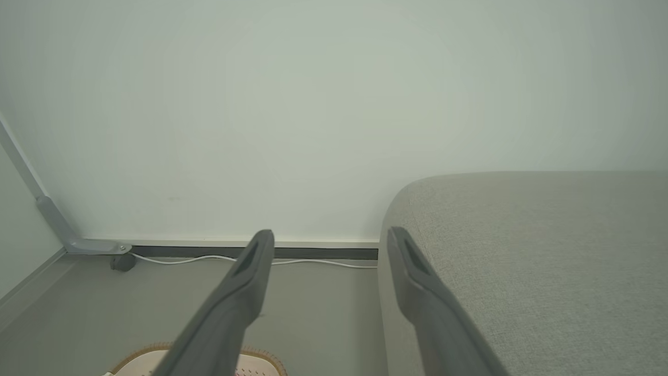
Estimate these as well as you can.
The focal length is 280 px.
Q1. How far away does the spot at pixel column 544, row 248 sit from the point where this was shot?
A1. 12.6 in, roughly.

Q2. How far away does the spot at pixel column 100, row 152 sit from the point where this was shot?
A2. 28.2 in, roughly.

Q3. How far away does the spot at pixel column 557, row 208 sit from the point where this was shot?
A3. 15.2 in, roughly.

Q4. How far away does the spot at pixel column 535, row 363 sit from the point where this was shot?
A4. 8.5 in, roughly.

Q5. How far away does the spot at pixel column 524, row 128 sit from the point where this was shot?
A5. 25.2 in, roughly.

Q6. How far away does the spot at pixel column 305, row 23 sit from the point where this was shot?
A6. 22.2 in, roughly.

